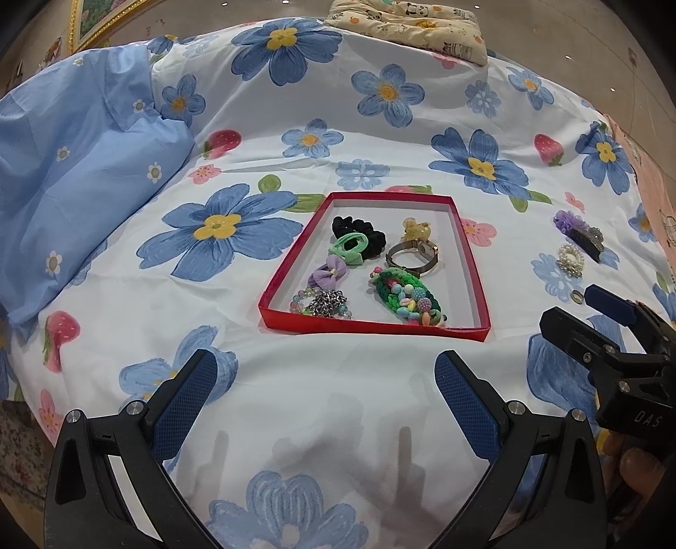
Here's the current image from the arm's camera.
more remote of the point at (503, 237) and the point at (268, 463): the point at (503, 237)
lens-to-point at (154, 282) distance: 0.289 m
the point at (415, 275) distance from viewpoint: 0.281 m
distance between the point at (503, 237) and the point at (444, 314): 0.225 m
the point at (436, 445) camera distance: 0.124 m
Distance (the point at (436, 445), the point at (268, 463)): 0.100 m
measured depth of the point at (410, 120): 0.530 m
